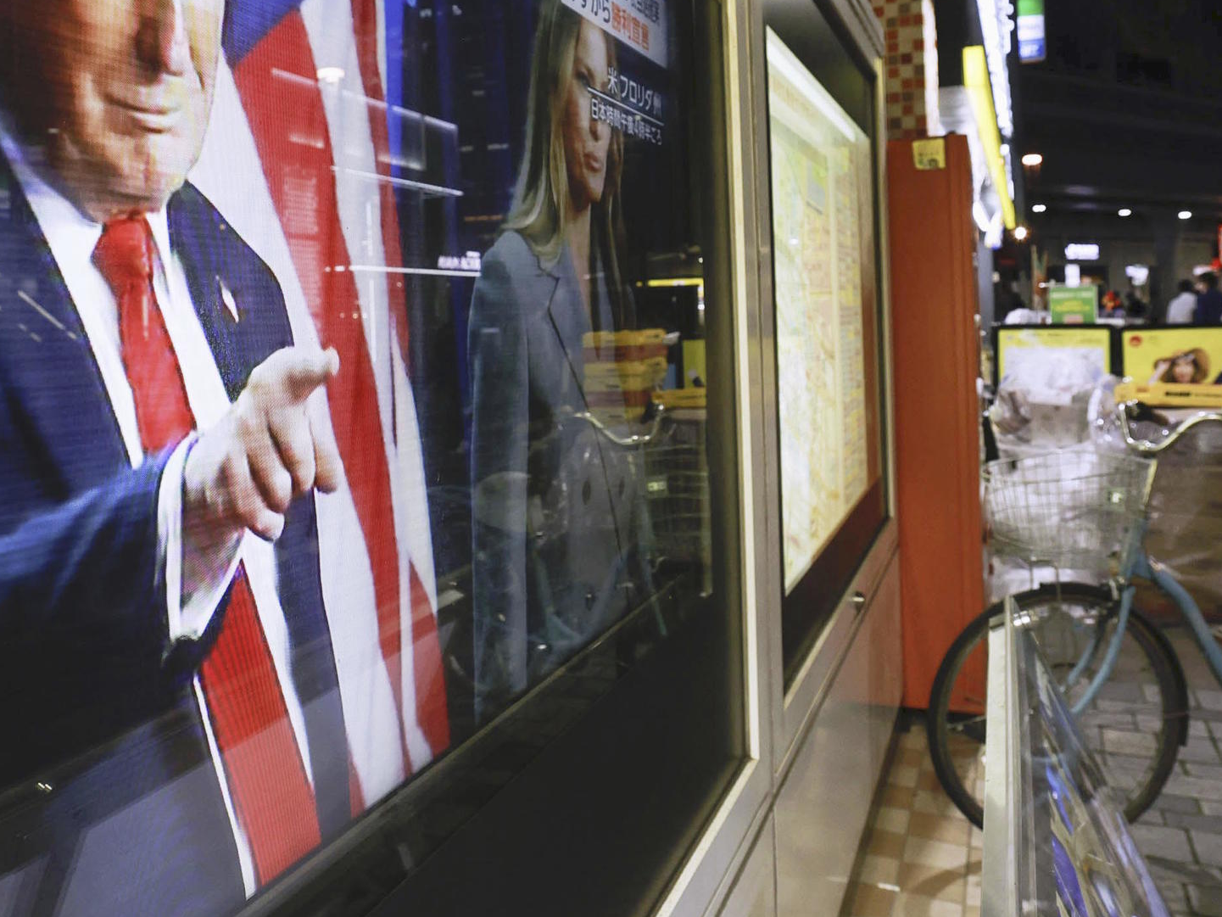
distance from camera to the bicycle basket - 3.0 m
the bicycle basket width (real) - 0.4 m
